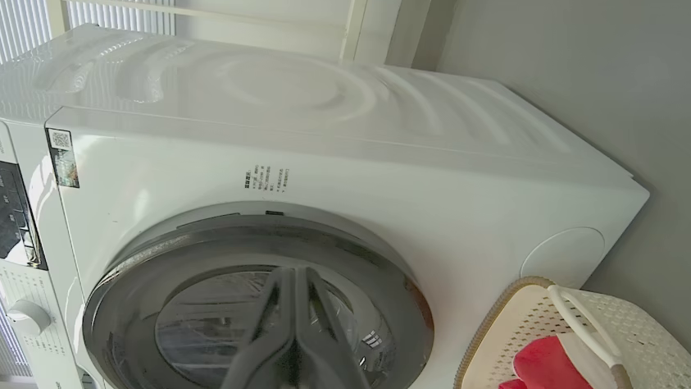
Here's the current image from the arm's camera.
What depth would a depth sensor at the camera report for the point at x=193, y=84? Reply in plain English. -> Somewhere near 49.9 cm.
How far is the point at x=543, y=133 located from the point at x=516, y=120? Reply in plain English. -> The distance is about 4.2 cm.
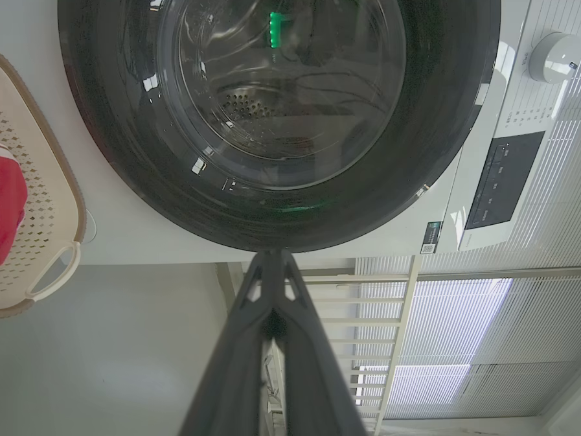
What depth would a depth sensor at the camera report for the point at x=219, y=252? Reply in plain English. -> Somewhere near 53.0 cm.
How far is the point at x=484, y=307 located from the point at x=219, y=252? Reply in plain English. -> The distance is about 195.2 cm.
